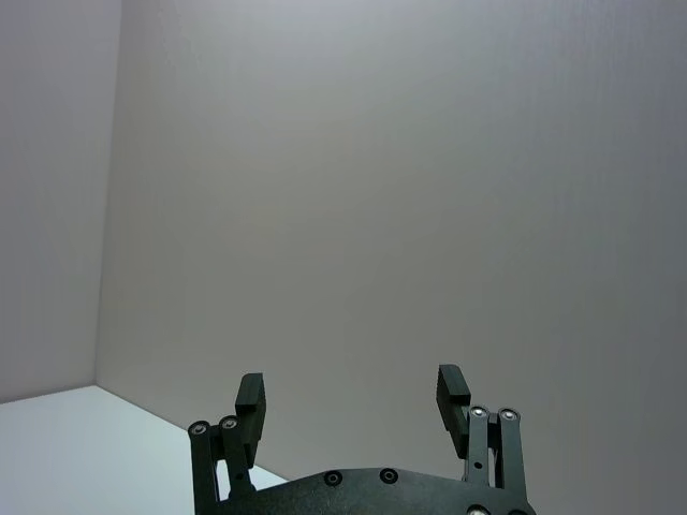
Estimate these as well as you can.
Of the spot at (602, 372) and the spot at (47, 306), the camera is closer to the spot at (602, 372).
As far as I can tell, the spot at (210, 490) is 114 mm from the camera.
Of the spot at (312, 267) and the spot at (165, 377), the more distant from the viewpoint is the spot at (165, 377).
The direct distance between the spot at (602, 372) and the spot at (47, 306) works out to 733 mm.
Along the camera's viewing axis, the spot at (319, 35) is 511 mm out.
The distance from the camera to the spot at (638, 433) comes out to 340 mm.
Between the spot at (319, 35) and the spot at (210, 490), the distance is 519 mm.
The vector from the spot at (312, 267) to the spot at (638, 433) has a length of 352 mm.
